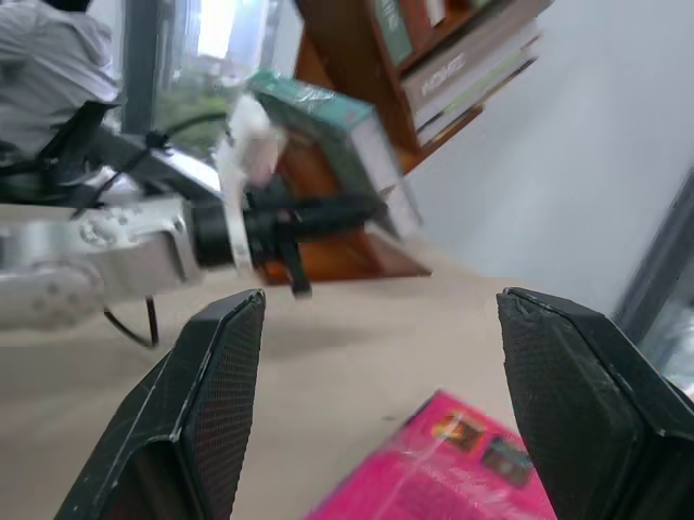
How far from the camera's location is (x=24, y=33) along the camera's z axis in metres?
0.999

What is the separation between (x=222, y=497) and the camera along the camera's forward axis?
0.069 meters

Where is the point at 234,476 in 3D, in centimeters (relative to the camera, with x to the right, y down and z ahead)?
(-1.9, 3.9, 7.6)

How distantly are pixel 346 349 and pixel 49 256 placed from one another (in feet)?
0.860

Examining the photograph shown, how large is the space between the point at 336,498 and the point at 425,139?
466 millimetres

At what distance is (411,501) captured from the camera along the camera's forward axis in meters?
0.248

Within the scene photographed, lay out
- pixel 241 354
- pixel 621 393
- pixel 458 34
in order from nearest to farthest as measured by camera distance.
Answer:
pixel 621 393
pixel 241 354
pixel 458 34

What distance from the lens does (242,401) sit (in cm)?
8.2

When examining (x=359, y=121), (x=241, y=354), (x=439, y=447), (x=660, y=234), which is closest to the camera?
(x=241, y=354)

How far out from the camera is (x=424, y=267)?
0.699 meters

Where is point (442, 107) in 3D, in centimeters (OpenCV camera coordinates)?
(13.2, -20.3, 56.3)

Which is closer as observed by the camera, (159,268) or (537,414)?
(537,414)

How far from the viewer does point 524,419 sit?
0.085 meters

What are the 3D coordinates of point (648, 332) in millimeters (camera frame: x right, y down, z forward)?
(509, 118, 703)

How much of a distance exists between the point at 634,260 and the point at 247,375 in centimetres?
83.4

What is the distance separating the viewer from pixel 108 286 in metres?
0.285

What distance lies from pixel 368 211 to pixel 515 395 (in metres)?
0.288

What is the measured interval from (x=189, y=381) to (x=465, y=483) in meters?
0.256

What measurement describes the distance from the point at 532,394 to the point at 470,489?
220 millimetres

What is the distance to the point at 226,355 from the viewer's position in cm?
7.4

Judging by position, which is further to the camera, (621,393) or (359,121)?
(359,121)

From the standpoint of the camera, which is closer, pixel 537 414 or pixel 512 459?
pixel 537 414

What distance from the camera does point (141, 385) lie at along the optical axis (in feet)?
0.218
